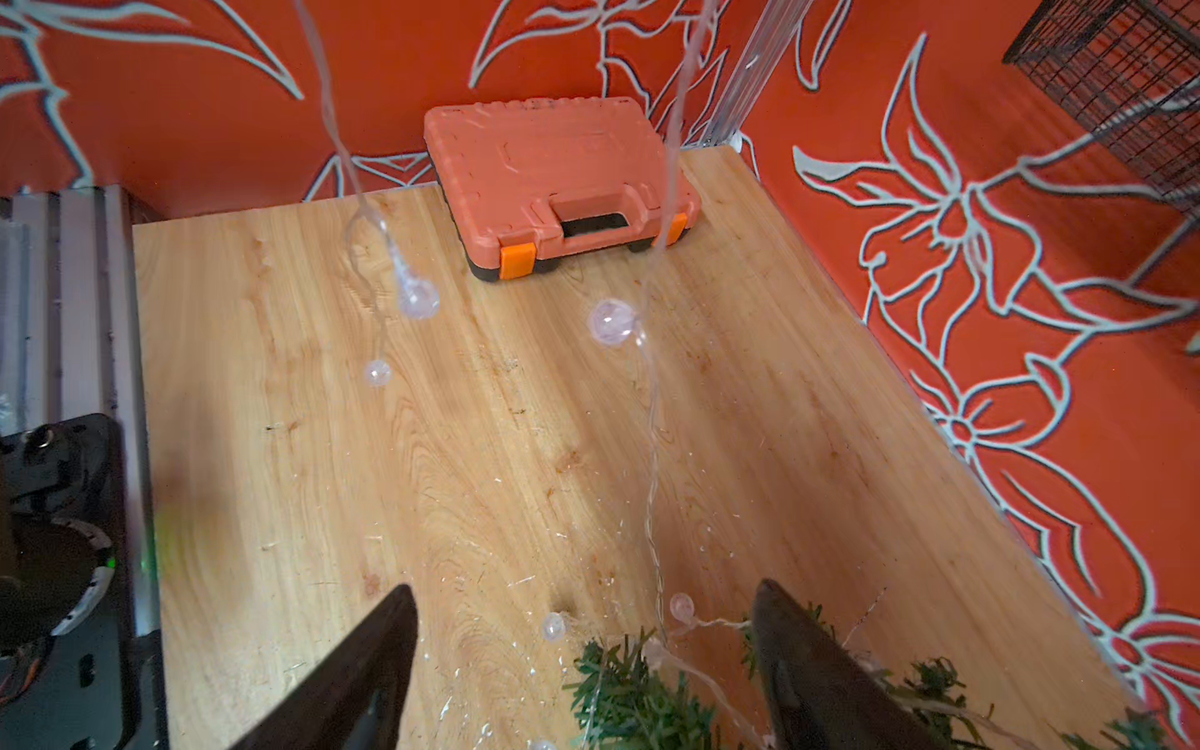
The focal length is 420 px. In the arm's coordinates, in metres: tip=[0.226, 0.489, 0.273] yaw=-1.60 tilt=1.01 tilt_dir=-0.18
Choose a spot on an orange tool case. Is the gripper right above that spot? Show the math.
Orange tool case: pixel (552, 170)
Going straight down, the gripper lands at: (505, 622)
Error right in the picture ≈ 0.003 m
Error up in the picture ≈ 0.384 m
Picture right, in the arm's axes = (cos(yaw), sin(yaw)) = (cos(-1.60), sin(-1.60)) = (-0.029, -1.000)
Picture up, in the arm's axes = (-sin(yaw), cos(yaw)) = (1.000, -0.029)
Move = error right × picture right + error up × picture up = 0.003 × (-0.029, -1.000) + 0.384 × (1.000, -0.029) = (0.384, -0.014) m
New position = tip + move = (0.226, 0.489) + (0.384, -0.014) = (0.610, 0.475) m
Length of the move = √(0.384² + (-0.014)²) = 0.384 m
Lined up (within 0.02 m)? 0.384 ≥ 0.02, so no
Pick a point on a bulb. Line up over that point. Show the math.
Bulb: pixel (614, 319)
Going straight down, the gripper lands at: (505, 622)
Error right in the picture ≈ 0.086 m
Error up in the picture ≈ 0.264 m
Picture right, in the arm's axes = (cos(yaw), sin(yaw)) = (cos(-1.60), sin(-1.60)) = (-0.029, -1.000)
Picture up, in the arm's axes = (-sin(yaw), cos(yaw)) = (1.000, -0.029)
Move = error right × picture right + error up × picture up = 0.086 × (-0.029, -1.000) + 0.264 × (1.000, -0.029) = (0.262, -0.094) m
New position = tip + move = (0.226, 0.489) + (0.262, -0.094) = (0.488, 0.395) m
Length of the move = √(0.262² + (-0.094)²) = 0.278 m
Lined up before the move (within 0.02 m)? 0.278 ≥ 0.02, so no
